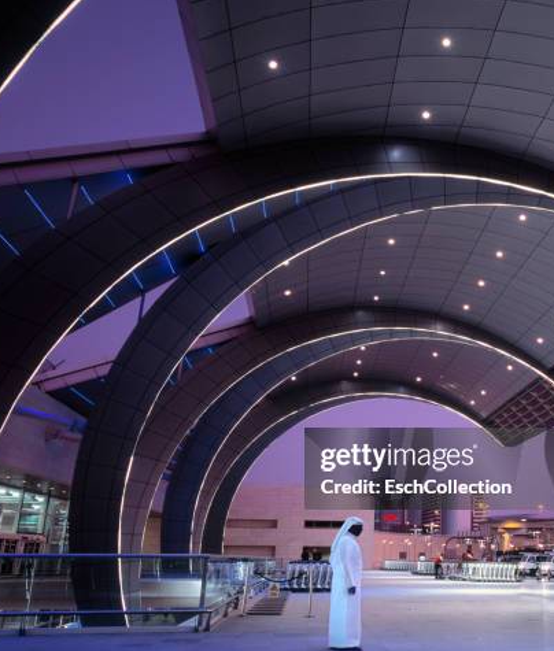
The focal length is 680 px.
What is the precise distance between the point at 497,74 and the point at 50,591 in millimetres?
16946

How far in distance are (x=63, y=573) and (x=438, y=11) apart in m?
15.1

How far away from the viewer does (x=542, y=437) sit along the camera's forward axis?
56130 mm

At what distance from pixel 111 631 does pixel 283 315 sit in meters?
27.4

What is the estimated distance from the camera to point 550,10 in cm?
1647

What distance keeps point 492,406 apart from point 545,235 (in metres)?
28.9

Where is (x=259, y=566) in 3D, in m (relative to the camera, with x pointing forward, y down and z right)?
(24.10, 8.56, -0.60)

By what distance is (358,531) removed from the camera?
10614 mm

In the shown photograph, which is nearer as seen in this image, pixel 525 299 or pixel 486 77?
pixel 486 77

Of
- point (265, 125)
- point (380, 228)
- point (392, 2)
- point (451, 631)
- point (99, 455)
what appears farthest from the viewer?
point (380, 228)

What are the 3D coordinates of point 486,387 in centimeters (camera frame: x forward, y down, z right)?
(5353, 489, 1657)

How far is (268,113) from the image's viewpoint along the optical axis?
1939cm

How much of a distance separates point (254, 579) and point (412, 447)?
34082mm

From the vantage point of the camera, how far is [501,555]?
68763 mm

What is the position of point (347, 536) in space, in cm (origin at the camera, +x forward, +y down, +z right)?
(1052, 328, 110)

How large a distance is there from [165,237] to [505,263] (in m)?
20.2

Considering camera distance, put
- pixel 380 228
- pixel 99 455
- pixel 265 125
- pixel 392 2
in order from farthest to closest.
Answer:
pixel 380 228 > pixel 99 455 > pixel 265 125 > pixel 392 2

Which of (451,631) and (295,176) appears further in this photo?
(295,176)

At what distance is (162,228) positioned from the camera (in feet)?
64.8

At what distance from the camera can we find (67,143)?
19.4m

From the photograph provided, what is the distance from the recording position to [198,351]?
37913mm

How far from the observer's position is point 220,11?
52.1 feet
